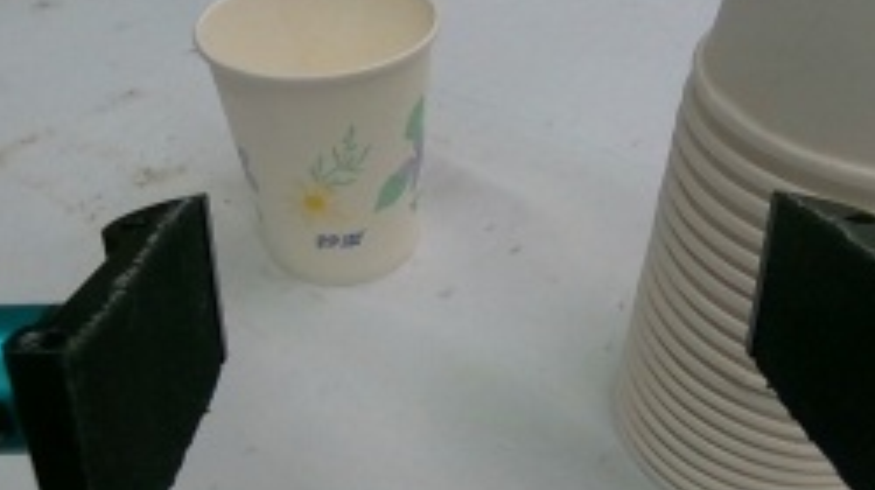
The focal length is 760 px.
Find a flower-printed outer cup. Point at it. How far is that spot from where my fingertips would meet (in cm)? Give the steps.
Where the fingertips would meet: pixel (486, 326), depth ≈ 11.2 cm
Flower-printed outer cup: pixel (316, 40), depth ≈ 25.2 cm
Ahead = object depth − fingertip depth = 25.2 − 11.2 = 14.0 cm
Right of the fingertips ≈ -4.5 cm
Down from the fingertips ≈ -8.7 cm
Straight-line distance = √(ahead² + right² + down²) = √(14.0² + (-4.5)² + (-8.7)²) = 17.1 cm
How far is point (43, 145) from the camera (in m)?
0.32
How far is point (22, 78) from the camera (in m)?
0.37
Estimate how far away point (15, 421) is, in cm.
7.6
